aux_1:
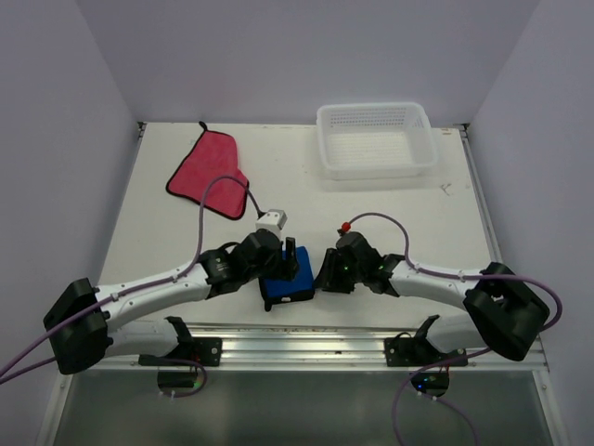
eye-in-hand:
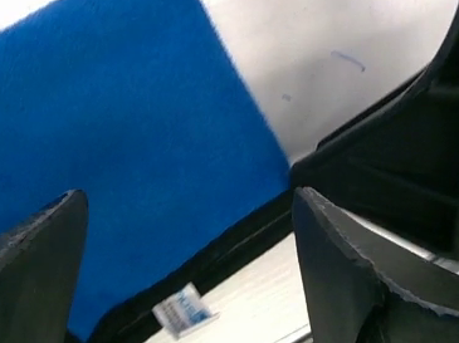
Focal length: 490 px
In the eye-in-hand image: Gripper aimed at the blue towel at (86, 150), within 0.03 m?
nope
